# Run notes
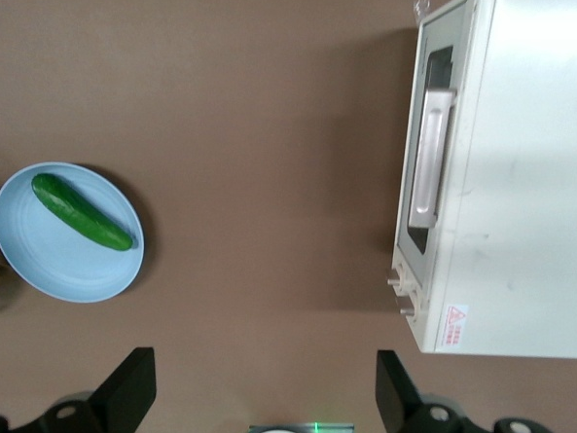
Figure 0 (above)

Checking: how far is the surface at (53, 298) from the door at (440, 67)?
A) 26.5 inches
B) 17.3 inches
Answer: A) 26.5 inches
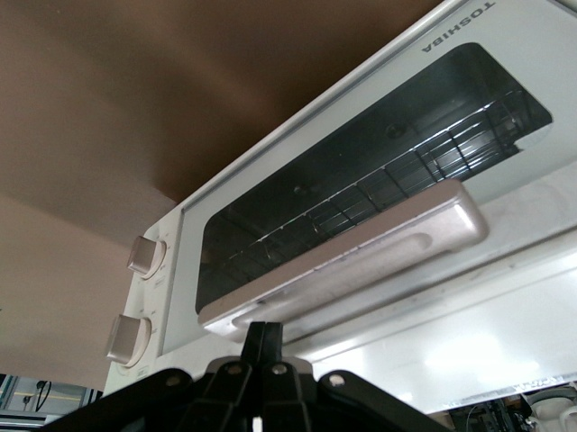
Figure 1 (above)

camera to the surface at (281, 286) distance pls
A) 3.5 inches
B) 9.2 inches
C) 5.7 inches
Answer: C) 5.7 inches
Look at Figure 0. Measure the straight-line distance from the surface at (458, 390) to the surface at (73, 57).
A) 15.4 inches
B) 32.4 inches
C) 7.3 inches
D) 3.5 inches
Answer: B) 32.4 inches
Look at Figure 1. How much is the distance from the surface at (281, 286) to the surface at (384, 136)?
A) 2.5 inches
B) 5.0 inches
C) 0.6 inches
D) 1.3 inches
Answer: B) 5.0 inches
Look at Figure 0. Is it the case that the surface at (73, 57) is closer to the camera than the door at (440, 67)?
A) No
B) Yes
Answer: A) No
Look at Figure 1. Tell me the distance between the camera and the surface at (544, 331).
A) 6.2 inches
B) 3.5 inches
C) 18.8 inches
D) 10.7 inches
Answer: A) 6.2 inches
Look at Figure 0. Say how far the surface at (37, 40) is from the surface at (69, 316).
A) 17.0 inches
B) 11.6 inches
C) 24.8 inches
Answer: A) 17.0 inches
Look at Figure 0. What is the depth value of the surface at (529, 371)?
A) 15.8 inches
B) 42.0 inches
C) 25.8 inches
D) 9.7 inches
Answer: C) 25.8 inches
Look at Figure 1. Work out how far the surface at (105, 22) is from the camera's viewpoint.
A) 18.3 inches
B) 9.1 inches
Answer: B) 9.1 inches
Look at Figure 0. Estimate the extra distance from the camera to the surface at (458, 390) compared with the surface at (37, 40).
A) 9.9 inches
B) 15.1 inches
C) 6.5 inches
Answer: C) 6.5 inches
